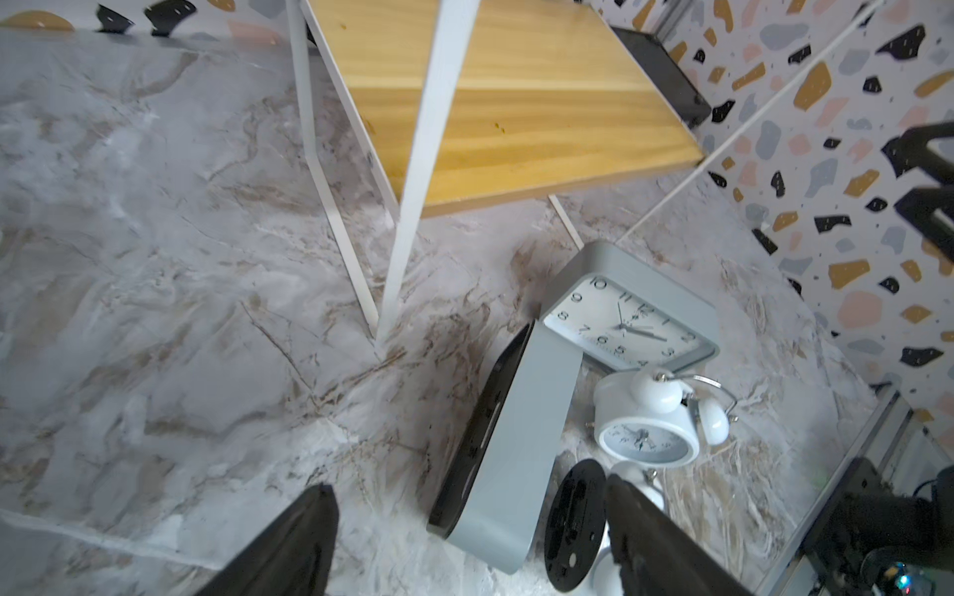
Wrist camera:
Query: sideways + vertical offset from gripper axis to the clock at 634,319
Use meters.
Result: Right: 0.150 meters, down: 0.059 meters.
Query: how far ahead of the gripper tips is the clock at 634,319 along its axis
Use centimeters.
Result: 20.9 centimeters.
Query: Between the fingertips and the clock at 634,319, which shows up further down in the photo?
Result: The fingertips.
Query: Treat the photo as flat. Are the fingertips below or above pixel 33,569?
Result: Above.
